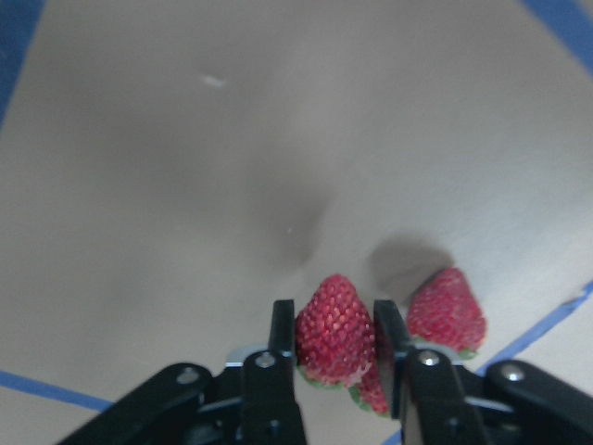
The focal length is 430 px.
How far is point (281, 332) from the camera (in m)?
0.131
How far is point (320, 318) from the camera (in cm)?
15.2
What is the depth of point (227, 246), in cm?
16.7
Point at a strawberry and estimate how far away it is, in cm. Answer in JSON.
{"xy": [334, 338], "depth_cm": 14.8}
